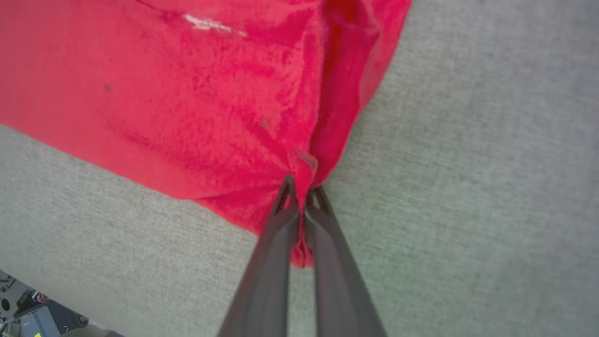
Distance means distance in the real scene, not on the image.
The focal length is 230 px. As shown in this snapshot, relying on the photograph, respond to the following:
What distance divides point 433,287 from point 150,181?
0.137 metres

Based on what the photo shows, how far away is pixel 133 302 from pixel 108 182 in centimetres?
7.1

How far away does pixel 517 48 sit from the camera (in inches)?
3.30

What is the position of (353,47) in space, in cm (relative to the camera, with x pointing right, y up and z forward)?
(2.1, 4.4, 8.6)

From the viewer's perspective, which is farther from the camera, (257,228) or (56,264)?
(56,264)

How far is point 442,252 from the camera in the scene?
9.4 cm

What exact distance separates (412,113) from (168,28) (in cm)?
10.8

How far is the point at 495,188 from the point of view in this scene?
8.8cm

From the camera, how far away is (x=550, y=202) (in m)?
0.086

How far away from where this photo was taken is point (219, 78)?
0.096 meters

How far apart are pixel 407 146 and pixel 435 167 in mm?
14

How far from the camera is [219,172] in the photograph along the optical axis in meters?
0.100

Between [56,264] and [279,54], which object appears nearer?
[279,54]

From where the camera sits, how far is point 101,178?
0.113 meters

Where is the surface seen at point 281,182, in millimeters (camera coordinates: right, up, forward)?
(-7, -8, 96)

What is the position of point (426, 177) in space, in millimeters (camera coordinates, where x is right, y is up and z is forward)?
(52, -5, 91)

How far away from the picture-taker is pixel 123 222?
0.375ft

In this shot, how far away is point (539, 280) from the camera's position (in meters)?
0.090

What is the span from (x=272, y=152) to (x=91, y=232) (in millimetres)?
113

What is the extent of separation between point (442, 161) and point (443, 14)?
0.057 meters
